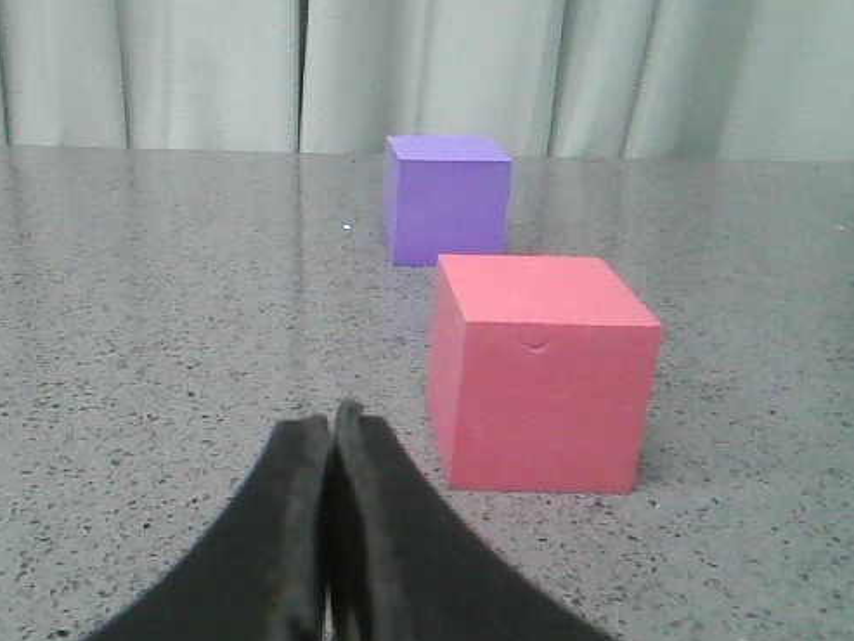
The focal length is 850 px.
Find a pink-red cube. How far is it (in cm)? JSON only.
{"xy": [544, 342], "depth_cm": 25.3}
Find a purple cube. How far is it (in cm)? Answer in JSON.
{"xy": [449, 184], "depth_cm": 44.8}
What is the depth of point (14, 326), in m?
0.378
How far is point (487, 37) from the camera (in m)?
0.679
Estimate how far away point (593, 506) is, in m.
0.266
